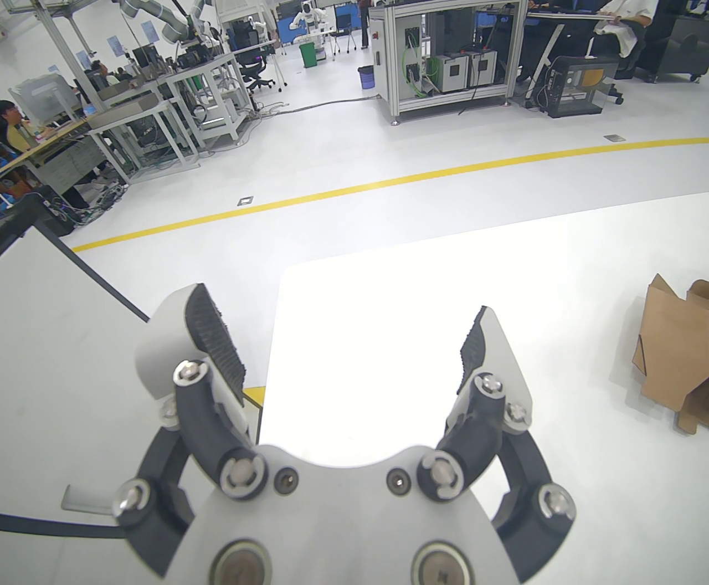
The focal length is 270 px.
Depth of the point at (240, 221) from the viewer?
1.99 m
Depth of the point at (187, 215) from the viewer?
2.24 m
Depth of the point at (507, 290) from the viewer?
0.38 m
